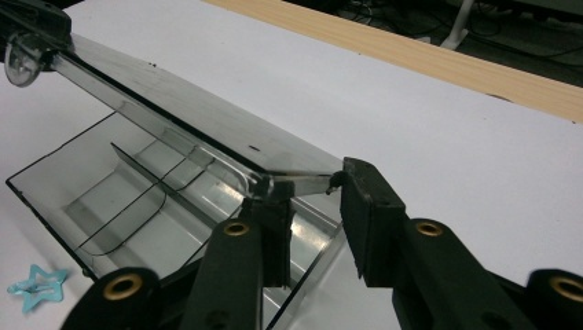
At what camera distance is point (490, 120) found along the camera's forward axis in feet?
0.852

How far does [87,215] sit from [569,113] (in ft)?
1.451

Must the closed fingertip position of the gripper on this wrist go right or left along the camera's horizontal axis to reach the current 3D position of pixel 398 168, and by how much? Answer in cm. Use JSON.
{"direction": "right", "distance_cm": 7.5}

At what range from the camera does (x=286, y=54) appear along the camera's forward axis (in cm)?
33.6

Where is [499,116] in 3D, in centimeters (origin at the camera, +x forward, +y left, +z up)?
(26.2, -18.5, 4.3)

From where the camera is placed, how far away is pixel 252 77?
31.1 cm

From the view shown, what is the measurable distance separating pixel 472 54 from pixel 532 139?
4.720ft

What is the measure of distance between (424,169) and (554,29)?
1.898 m

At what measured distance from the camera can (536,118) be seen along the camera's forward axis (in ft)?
0.845

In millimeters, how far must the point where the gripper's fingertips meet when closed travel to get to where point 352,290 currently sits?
100

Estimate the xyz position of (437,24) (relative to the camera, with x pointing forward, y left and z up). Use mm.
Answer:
(1556, -770, 736)

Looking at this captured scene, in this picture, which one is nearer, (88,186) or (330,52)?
(88,186)

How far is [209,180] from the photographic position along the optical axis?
0.230 metres

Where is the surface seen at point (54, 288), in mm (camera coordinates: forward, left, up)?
(183, 146, -76)

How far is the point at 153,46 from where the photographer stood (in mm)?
357

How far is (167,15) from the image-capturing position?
40.4 centimetres

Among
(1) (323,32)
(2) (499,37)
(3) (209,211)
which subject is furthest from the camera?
(2) (499,37)

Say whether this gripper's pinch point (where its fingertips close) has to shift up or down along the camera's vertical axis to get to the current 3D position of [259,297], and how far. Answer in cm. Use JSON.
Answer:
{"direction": "down", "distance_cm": 1.7}

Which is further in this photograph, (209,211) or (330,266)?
(209,211)

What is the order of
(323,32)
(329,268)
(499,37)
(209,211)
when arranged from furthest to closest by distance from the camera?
(499,37)
(323,32)
(209,211)
(329,268)

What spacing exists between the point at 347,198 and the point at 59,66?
0.158 meters

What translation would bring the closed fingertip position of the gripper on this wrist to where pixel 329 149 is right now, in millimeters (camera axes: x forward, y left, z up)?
(134, -23, 19)

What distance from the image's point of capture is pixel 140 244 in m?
0.200

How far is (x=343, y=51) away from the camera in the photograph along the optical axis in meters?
0.335

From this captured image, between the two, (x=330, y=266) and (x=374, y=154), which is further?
(x=374, y=154)

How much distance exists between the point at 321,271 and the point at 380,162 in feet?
0.338

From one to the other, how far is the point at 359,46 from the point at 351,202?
34.1 centimetres
